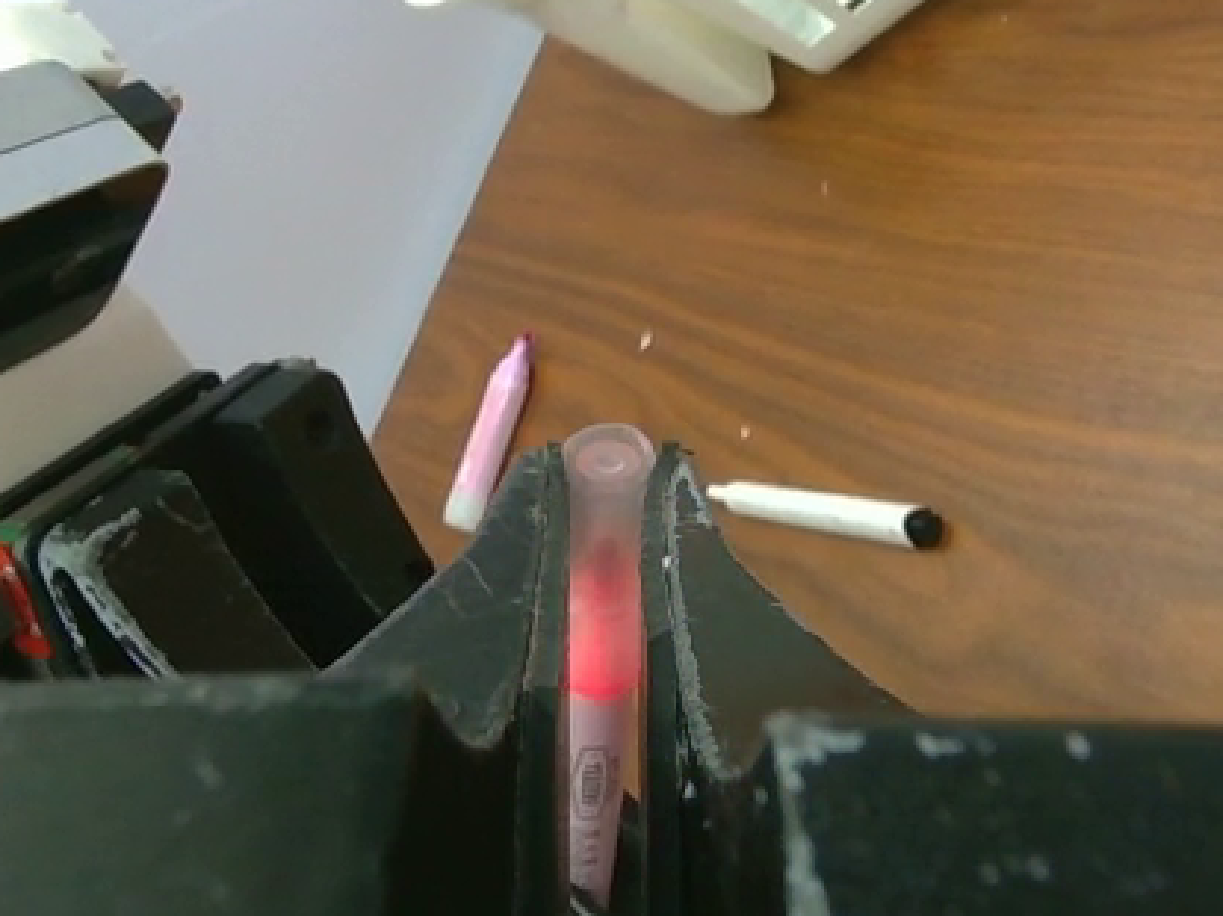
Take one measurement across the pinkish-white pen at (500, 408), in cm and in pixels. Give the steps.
Physical size ≈ 10.2 cm
Opposite edges: (458, 530), (526, 334)
Size in pixels = √((526 - 458)² + (530 - 334)²) = 207 px
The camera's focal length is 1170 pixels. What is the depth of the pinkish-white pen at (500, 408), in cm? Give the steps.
Distance = focal length · physical size / size in pixels = 1170 · 10.2 / 207 = 57.7 cm
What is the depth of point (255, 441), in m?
0.190
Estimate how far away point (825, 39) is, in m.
0.453
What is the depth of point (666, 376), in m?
0.505
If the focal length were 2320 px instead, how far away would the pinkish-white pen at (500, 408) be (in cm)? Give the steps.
Distance = focal length · physical size / size in pixels = 2320 · 10.2 / 207 = 114.3 cm
